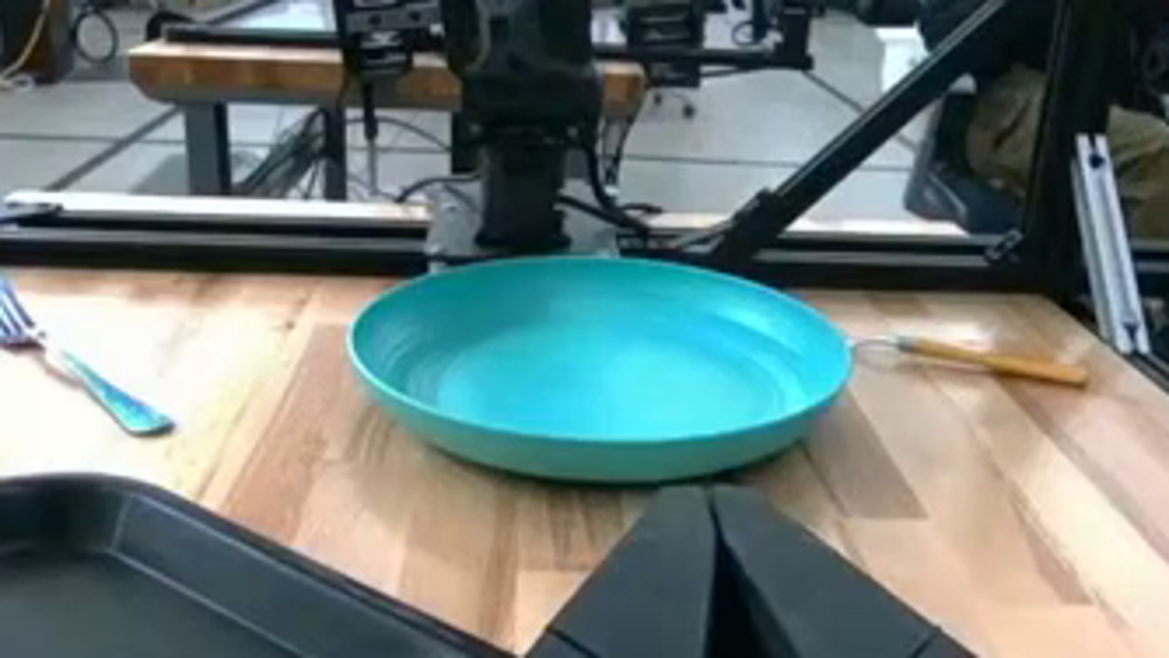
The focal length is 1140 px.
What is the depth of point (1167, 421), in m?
0.605
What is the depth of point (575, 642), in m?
0.073
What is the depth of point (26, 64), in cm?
538.9
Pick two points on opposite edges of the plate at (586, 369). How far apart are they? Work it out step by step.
Real size ≈ 24.0 cm
Edge pixels: (358, 369), (848, 369)
Size in pixels = 848 - 358 = 490 px
